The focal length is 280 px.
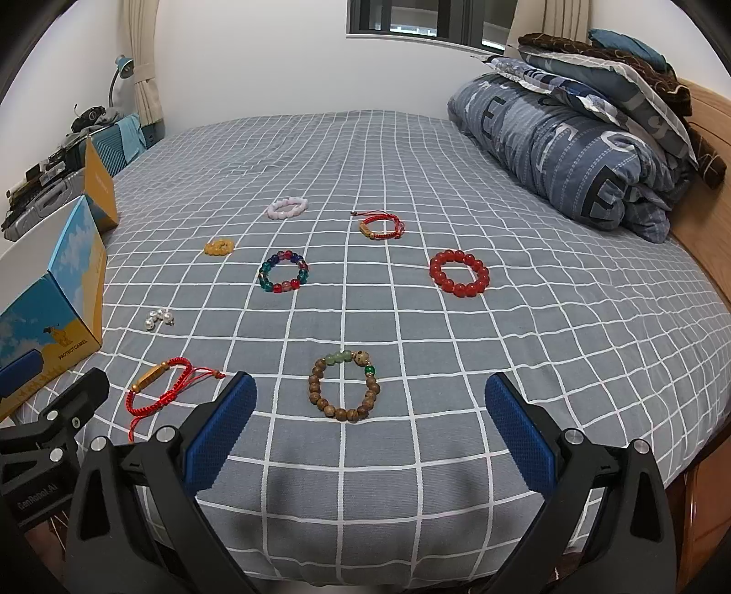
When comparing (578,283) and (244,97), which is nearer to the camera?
(578,283)

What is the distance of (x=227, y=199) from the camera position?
1.539ft

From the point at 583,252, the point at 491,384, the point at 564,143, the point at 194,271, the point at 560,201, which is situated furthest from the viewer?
the point at 560,201

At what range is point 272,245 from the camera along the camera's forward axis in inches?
13.39

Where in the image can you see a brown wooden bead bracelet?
(344, 385)

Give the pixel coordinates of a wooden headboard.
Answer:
(704,109)

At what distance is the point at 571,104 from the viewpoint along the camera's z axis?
41.3cm

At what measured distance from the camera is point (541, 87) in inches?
18.63

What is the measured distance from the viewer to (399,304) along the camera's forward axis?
0.274 metres

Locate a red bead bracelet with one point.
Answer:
[458, 273]

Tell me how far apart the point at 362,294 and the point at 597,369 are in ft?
0.844

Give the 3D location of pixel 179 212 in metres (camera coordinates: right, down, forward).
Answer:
(-0.376, -0.166, 0.434)

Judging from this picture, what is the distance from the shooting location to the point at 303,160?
0.676 metres

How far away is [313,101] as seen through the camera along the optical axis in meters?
0.985

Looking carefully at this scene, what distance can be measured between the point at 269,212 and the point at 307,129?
28.12 inches

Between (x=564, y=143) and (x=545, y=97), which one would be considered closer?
(x=564, y=143)

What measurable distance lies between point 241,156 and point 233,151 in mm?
98

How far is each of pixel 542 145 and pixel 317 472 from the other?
70.6 cm

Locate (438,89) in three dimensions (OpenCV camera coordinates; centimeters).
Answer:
(28.0, -89.7, 94.8)

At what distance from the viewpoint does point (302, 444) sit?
0.165 meters
